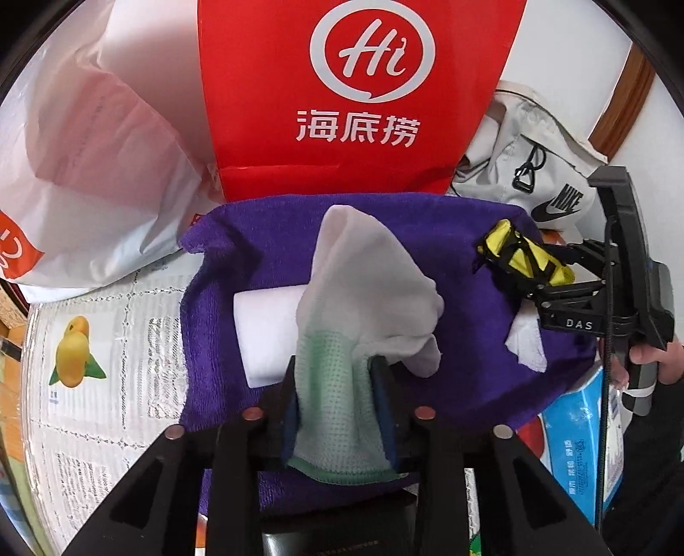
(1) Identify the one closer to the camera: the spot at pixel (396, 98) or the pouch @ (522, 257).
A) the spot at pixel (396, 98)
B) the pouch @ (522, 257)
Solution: A)
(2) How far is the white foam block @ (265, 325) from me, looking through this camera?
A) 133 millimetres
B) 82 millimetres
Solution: A)
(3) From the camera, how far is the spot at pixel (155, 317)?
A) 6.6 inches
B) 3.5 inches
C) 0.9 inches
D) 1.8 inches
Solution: A)
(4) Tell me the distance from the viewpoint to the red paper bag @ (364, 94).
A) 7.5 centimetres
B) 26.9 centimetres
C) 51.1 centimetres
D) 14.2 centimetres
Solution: D)
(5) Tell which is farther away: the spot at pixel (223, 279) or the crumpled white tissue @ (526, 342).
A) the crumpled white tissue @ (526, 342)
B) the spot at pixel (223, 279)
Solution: A)
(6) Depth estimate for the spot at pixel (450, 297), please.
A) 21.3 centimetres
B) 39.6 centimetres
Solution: A)
